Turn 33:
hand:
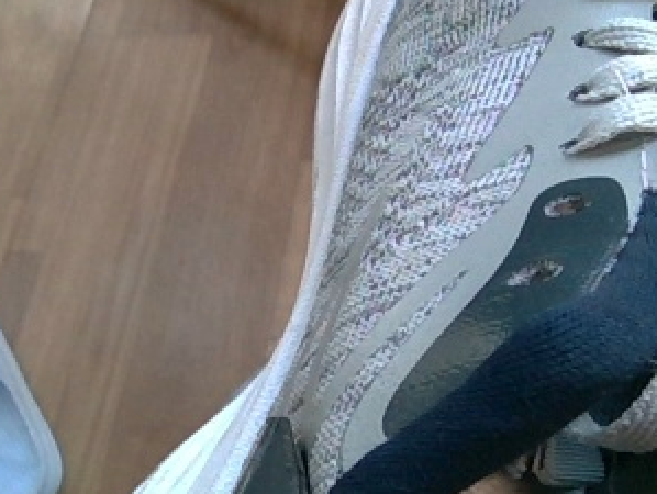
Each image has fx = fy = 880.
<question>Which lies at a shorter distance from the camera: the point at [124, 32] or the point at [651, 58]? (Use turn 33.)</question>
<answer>the point at [651, 58]</answer>
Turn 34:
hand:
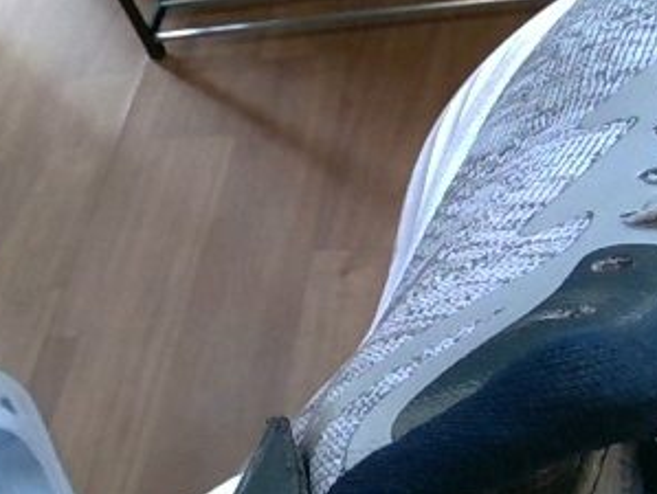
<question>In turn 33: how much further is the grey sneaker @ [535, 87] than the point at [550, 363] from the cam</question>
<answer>4.9cm</answer>
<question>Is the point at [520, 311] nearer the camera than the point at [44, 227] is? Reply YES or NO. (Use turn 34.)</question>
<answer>YES</answer>
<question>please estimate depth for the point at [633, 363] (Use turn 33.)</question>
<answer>7.7cm</answer>
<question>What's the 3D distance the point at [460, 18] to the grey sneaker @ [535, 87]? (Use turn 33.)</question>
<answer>3.4cm</answer>
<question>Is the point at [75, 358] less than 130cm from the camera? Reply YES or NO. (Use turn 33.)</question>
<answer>YES</answer>
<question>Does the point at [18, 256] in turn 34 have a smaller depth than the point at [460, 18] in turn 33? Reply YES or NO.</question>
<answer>NO</answer>
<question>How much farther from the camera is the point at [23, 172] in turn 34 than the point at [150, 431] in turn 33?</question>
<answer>33.8cm</answer>
